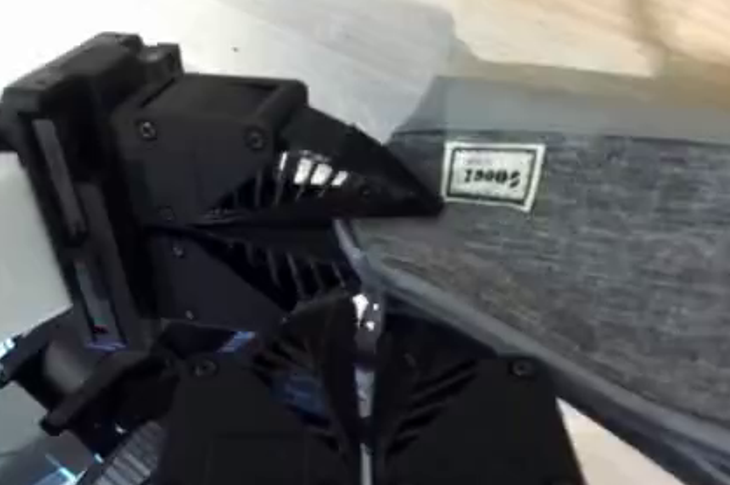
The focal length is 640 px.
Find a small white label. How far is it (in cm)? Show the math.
Pixel: (495, 170)
Edge pixels: (489, 205), (495, 143)
Span in pixels = √((495 - 489)² + (205 - 143)²) = 62 px
Real span ≈ 2.0 cm
Depth = focal length × real span / span in pixels = 640 × 2.0 / 62 = 20.6 cm
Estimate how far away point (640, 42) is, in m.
0.197
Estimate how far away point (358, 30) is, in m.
0.262
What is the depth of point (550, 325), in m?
0.172
